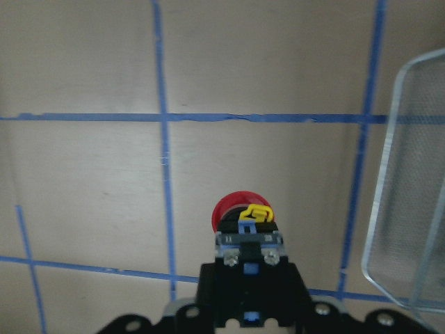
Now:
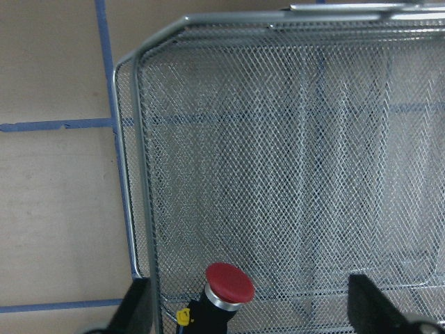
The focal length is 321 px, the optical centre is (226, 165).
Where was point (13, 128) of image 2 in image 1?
[261, 118]
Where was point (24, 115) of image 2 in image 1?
[274, 107]
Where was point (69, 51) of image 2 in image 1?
[335, 45]
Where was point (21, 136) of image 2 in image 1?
[267, 126]
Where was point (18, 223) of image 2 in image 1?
hidden
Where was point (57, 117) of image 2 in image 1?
[306, 110]
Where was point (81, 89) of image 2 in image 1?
[337, 84]
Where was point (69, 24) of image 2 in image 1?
[341, 17]
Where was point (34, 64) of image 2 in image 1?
[296, 57]
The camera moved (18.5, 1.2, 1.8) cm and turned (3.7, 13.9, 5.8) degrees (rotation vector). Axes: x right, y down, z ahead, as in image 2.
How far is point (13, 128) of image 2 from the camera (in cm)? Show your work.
Match in image 1: (261, 118)
Lens distortion: small
With the camera's turn undone = (261, 118) rotated by (-3.7, -13.9, -5.8) degrees = (179, 140)
Parallax in x = 179 - 13 = 166 px
Pixels from centre = 179 - 226 = -47 px
Depth = (focal length * move right - pixels from centre * move ahead) / parallax = (321 * 18.5 - (-47) * 1.8) / 166 = (5938.5 - (-84.6)) / 166 = 6023.1 / 166 = 36.3 cm
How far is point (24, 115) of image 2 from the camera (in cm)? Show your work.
Match in image 1: (274, 107)
Lens distortion: small
With the camera's turn undone = (274, 107) rotated by (-3.7, -13.9, -5.8) degrees = (191, 128)
Parallax in x = 191 - 24 = 167 px
Pixels from centre = 191 - 226 = -35 px
Depth = (focal length * move right - pixels from centre * move ahead) / parallax = (321 * 18.5 - (-35) * 1.8) / 167 = (5938.5 - (-63)) / 167 = 6001.5 / 167 = 35.9 cm
